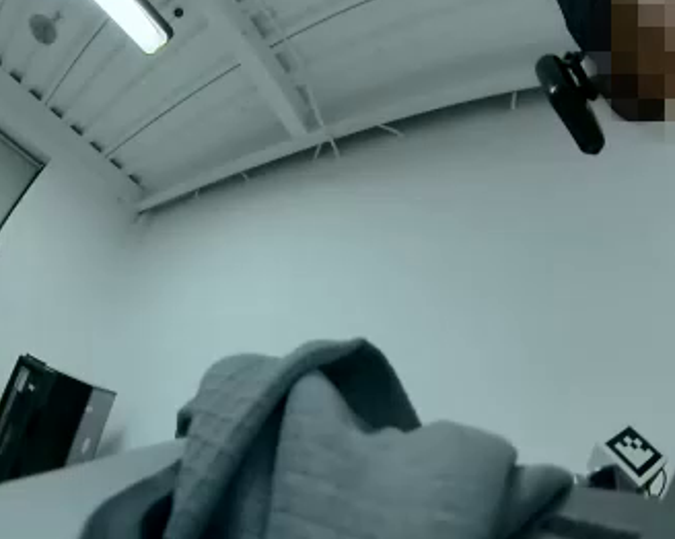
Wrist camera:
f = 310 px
distance from camera to the spot at x=410, y=89: 1.48 metres
distance the spot at x=85, y=330 to the spot at x=266, y=286: 1.51 metres
distance camera to the spot at x=93, y=243: 1.87 metres
distance camera to the spot at x=25, y=313: 1.35 metres
the spot at x=266, y=286-the spot at x=266, y=163 closer to camera: the spot at x=266, y=286
the spot at x=7, y=120 camera depth: 1.24 metres
measured distance the spot at x=266, y=163 to the spot at x=25, y=313: 1.91 metres
